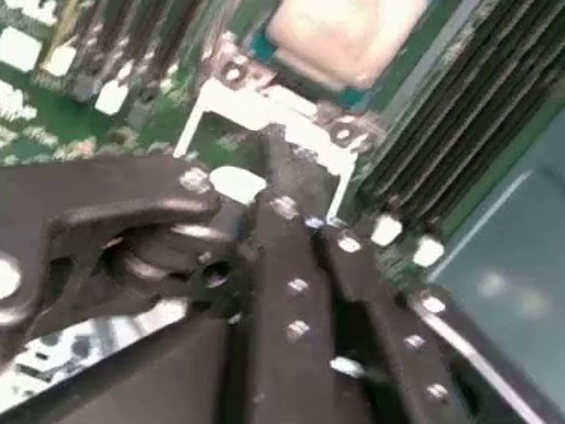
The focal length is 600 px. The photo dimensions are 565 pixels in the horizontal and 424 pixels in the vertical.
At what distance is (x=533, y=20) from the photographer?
214mm

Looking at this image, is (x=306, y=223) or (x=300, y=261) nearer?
(x=300, y=261)

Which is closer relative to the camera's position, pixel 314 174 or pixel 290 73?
pixel 314 174

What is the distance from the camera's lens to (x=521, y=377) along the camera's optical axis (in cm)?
11.2

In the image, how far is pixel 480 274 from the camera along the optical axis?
236mm

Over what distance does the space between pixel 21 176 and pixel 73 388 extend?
0.035m

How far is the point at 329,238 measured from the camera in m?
0.124

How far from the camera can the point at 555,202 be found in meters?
0.217

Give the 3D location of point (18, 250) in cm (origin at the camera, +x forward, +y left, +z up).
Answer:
(7.1, 3.2, -0.5)

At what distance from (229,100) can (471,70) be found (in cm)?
8.8

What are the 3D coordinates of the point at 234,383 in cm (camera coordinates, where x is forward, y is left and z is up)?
(7.3, 0.6, -2.1)

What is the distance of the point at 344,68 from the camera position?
0.212 m

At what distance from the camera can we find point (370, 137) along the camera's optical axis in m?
0.231

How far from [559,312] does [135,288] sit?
144 mm

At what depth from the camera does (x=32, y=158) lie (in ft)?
0.755

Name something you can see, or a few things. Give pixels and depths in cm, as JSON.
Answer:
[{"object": "cpu", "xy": [349, 3], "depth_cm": 20.0}]

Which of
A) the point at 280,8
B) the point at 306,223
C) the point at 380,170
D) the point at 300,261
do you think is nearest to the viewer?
the point at 300,261

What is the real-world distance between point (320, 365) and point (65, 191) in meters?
0.044
